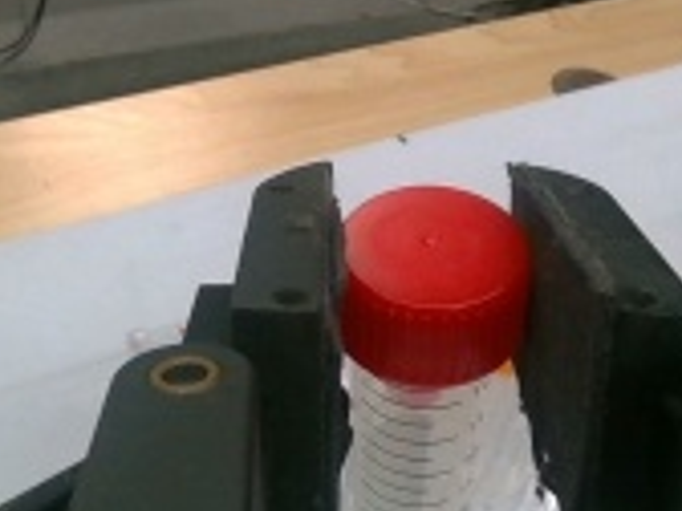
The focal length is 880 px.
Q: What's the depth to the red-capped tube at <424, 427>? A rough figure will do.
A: 4 in
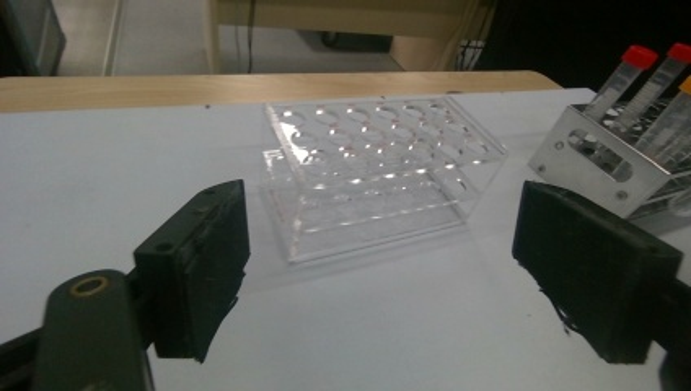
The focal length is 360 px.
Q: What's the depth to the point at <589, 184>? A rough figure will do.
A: 13 in
